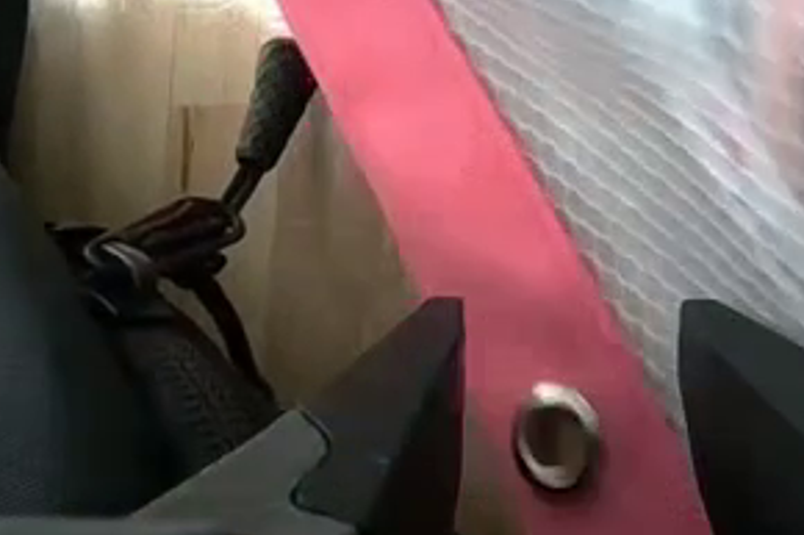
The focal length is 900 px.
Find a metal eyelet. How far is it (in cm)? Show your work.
Location: (558, 433)
Edge pixels: (557, 383), (557, 492)
Size in pixels = 492 − 383 = 109 px
Actual size ≈ 1.4 cm
Depth = focal length × actual size ÷ size in pixels = 900 × 1.4 ÷ 109 = 11.6 cm
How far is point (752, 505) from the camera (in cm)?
8.5
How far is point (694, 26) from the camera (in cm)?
10.5
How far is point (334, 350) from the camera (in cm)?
17.2
